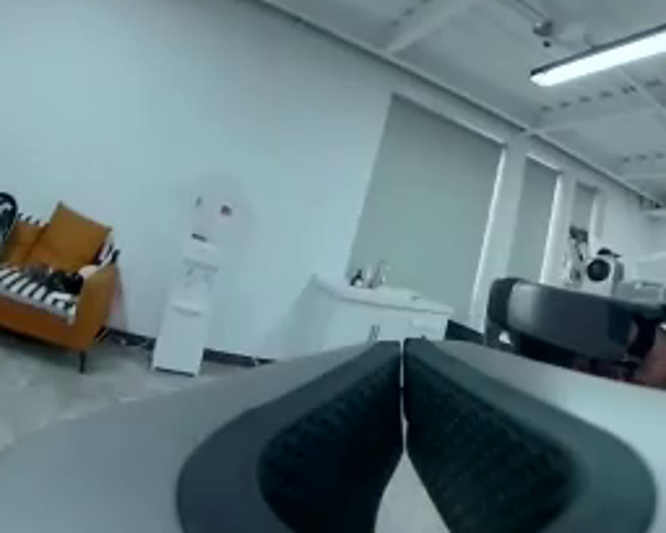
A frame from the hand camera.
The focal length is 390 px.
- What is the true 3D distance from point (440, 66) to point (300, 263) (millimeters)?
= 2192
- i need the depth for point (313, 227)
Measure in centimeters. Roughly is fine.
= 323
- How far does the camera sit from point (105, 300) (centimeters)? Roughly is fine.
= 253
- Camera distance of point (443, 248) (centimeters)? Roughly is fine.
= 379
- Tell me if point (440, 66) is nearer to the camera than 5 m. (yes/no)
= yes
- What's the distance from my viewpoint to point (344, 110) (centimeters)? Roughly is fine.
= 317
